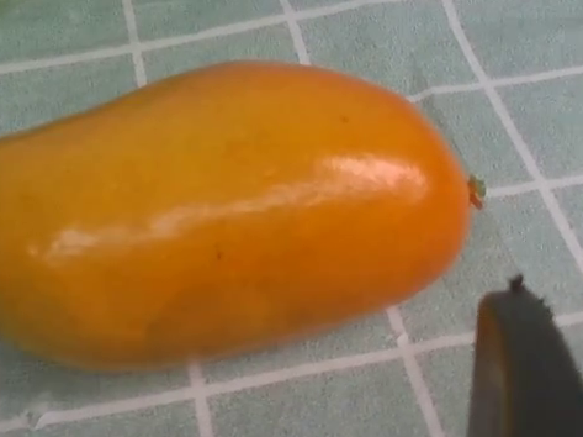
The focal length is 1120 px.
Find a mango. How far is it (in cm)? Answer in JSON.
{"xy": [184, 227], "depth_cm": 22.6}
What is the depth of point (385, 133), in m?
0.24
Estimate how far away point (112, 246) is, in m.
0.23
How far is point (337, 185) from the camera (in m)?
0.23
